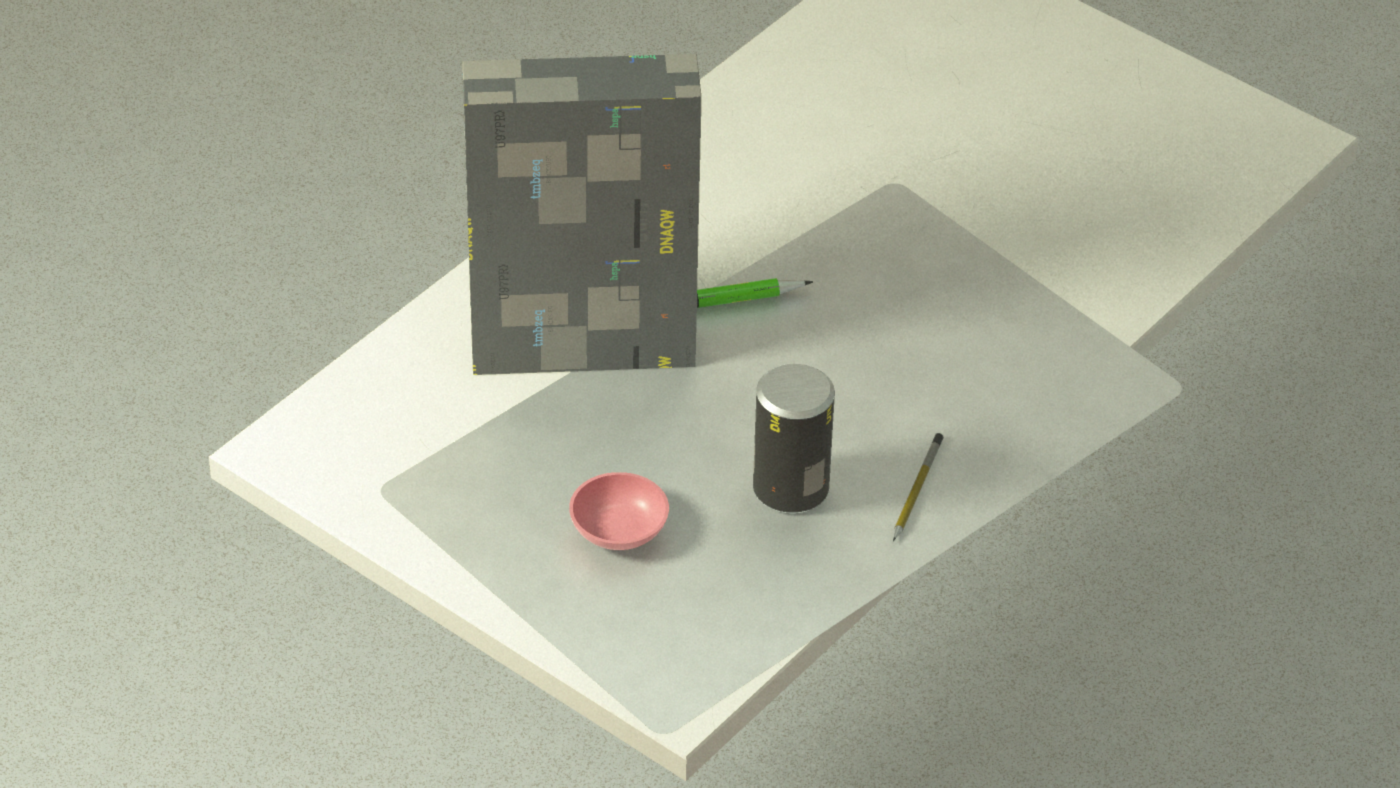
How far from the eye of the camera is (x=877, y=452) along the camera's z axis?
335.9 centimetres

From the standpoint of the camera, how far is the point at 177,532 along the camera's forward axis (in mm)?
4238

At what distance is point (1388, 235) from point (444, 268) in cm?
113.2

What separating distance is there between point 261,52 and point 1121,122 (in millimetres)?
1505

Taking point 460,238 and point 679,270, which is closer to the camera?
point 679,270

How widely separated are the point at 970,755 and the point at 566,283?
3.010ft

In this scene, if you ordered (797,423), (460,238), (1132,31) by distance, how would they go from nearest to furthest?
(797,423)
(1132,31)
(460,238)

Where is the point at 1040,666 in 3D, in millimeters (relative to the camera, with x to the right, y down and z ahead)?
(364, 291, 4119)

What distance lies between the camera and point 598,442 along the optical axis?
3.362 metres

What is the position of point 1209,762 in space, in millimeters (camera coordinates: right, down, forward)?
(532, 385, 4026)

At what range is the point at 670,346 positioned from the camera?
3.412m

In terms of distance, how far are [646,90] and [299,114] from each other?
160.2 cm

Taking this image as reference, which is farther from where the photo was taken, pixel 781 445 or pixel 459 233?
pixel 459 233

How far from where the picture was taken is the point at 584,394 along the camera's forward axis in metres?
3.405

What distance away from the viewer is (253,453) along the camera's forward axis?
3.345m

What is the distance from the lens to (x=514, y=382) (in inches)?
134.44

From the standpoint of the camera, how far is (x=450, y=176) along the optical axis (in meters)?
4.675
